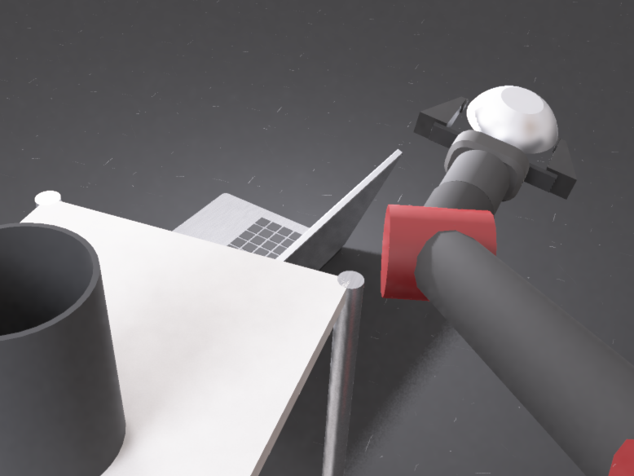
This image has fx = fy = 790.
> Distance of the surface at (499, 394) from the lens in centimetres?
90.0 cm
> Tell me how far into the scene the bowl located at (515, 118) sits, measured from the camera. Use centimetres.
83.1 cm
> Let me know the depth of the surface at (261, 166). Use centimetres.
125.3 cm
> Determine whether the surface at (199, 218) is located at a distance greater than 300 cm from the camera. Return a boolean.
False
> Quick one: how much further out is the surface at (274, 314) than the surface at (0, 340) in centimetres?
18.2 cm
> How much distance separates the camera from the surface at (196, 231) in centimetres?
109.4 cm
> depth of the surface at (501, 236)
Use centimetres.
113.5 cm
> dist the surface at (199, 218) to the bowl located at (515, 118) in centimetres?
48.3 cm
